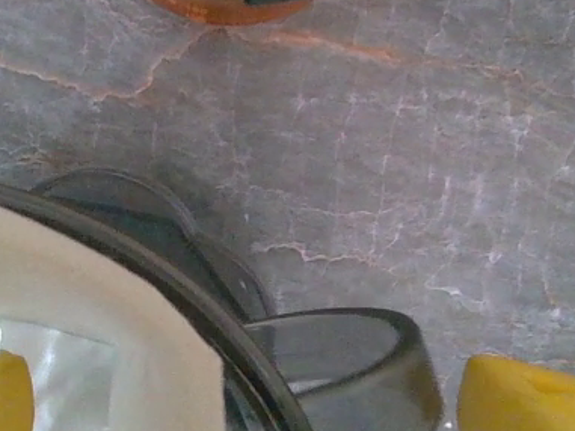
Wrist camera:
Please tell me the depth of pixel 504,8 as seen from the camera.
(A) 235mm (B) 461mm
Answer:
A
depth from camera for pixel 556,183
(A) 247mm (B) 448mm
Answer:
A
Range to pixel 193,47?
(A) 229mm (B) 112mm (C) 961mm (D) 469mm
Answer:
A
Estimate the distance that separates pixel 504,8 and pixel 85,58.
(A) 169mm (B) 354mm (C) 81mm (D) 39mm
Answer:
A
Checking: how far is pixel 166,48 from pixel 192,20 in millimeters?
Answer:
15mm
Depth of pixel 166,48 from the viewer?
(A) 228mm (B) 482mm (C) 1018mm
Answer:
A
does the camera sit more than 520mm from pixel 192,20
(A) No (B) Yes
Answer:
A
